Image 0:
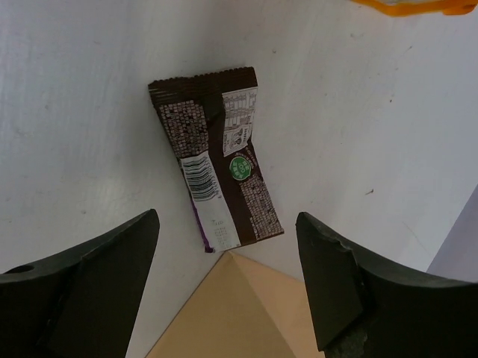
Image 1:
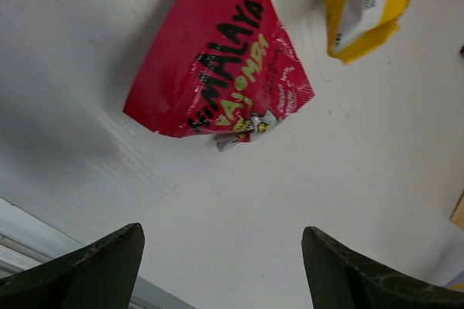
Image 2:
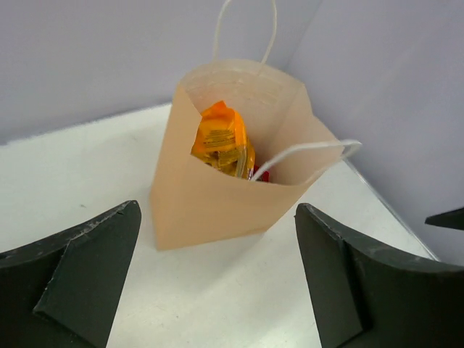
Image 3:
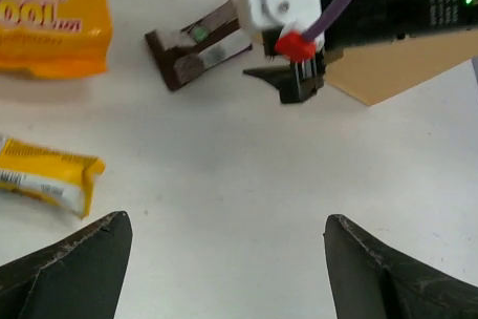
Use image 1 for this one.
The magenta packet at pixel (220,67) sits 7 centimeters from the gripper's fingertips.
